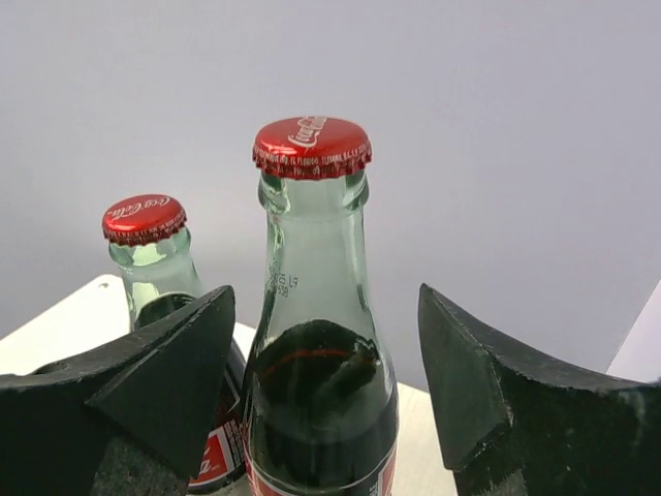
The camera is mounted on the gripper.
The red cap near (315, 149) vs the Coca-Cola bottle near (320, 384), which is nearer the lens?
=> Looks like the red cap.
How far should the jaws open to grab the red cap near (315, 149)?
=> 2.7cm, roughly.
